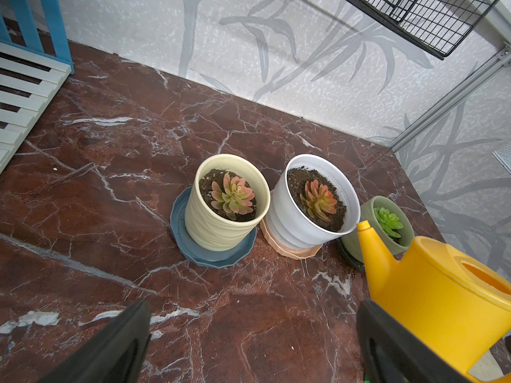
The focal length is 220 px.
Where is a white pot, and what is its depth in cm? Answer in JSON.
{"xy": [217, 233], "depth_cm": 26.8}
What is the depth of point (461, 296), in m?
0.190
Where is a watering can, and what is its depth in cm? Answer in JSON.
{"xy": [453, 302], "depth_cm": 19.4}
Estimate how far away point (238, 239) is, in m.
0.292
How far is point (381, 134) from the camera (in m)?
0.813
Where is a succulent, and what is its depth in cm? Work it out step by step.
Pixel: (319, 200)
Edges: (307, 208), (332, 193)
Apparent span = √((332 - 307)² + (208 - 193)²) = 29 px
Physical span ≈ 4.7 cm
Depth = focal length · physical span / apparent span = 220 · 4.7 / 29 = 35.7 cm
